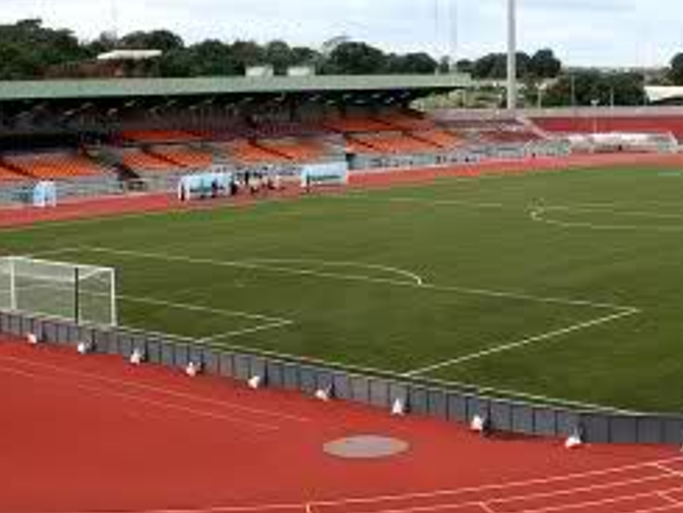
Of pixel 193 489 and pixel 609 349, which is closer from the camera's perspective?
pixel 193 489

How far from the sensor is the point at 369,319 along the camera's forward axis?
43803mm

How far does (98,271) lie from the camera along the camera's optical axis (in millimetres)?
45591

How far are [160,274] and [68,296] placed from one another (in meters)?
9.56

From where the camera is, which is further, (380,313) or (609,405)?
(380,313)

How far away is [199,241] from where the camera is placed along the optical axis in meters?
63.5

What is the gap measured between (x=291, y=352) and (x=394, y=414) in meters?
7.17

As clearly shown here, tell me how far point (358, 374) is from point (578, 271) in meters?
19.8

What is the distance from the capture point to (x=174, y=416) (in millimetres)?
33545

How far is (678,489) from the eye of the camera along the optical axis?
26.3m

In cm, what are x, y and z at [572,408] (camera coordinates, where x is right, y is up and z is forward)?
(554, -366, 3123)

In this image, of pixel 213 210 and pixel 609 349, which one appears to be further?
pixel 213 210

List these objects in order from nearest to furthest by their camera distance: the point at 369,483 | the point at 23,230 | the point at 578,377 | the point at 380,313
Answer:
the point at 369,483
the point at 578,377
the point at 380,313
the point at 23,230

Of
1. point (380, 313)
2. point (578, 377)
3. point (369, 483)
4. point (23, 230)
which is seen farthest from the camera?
point (23, 230)

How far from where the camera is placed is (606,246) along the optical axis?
59.0m

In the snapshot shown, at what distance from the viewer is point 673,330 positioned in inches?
1588

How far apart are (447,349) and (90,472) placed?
13181mm

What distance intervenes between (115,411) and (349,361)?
23.1 ft

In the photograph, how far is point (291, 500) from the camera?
1047 inches

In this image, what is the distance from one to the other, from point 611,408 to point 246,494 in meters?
9.74

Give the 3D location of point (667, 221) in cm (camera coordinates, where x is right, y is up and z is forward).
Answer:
(1716, 183, 6802)

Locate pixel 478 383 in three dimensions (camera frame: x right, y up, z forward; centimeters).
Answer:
(362, -337, 3477)

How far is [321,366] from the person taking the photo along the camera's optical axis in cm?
3603
